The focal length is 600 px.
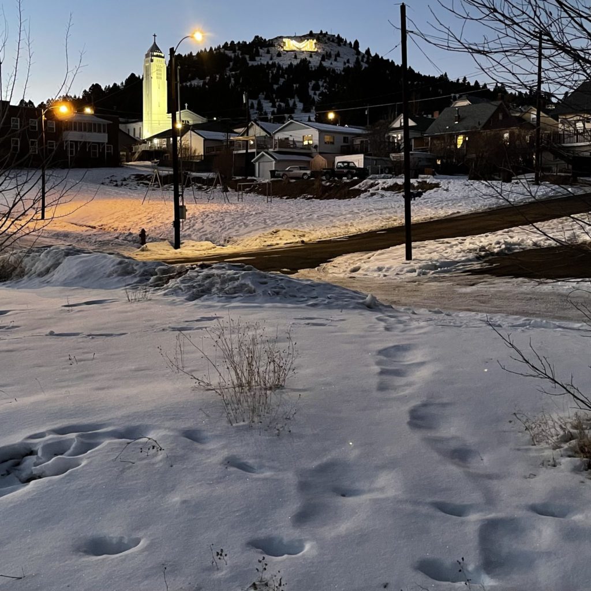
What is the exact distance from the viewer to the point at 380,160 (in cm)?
6319

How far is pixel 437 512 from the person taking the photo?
3.33 metres

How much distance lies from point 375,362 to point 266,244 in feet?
65.1

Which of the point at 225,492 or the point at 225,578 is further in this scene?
the point at 225,492

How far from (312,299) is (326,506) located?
7262 millimetres

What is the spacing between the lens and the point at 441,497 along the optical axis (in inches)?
138

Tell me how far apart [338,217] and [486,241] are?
13.9 meters

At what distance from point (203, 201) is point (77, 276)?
3180cm

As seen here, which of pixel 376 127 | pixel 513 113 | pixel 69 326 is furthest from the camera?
pixel 376 127

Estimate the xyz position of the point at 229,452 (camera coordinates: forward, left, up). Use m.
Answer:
(4.05, 0.44, -1.06)

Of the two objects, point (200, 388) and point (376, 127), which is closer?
point (200, 388)

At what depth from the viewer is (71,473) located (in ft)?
12.2

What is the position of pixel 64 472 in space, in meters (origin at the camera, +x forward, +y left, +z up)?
(3.79, 1.46, -1.12)

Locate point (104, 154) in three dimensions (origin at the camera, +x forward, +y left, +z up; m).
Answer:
(75.75, 24.19, 17.84)

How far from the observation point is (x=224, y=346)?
677 cm

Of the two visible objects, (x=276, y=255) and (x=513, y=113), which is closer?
(x=513, y=113)

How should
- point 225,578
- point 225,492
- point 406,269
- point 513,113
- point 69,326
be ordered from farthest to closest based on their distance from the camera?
point 406,269
point 69,326
point 513,113
point 225,492
point 225,578

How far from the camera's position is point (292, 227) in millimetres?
30297

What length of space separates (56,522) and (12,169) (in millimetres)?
4076

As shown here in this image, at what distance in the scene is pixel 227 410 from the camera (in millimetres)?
4746

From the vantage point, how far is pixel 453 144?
6094cm

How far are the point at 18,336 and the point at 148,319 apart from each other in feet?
5.61

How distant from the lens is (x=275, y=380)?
17.4ft
